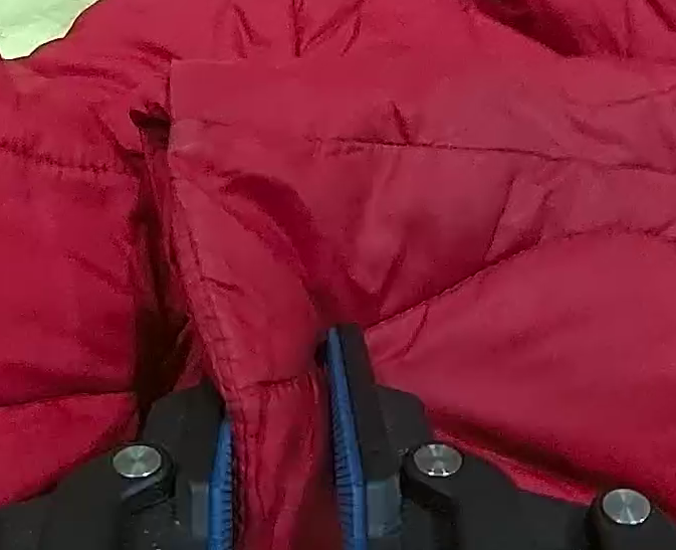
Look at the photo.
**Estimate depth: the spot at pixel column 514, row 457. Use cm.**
13.8 cm.

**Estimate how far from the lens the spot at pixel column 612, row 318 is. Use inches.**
5.8 in.

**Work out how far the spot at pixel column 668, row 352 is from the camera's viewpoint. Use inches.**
5.9 in.

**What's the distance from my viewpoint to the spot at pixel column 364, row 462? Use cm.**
8.4 cm.

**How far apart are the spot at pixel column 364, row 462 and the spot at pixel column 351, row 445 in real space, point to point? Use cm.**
0.5 cm.

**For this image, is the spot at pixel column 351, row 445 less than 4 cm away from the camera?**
No.

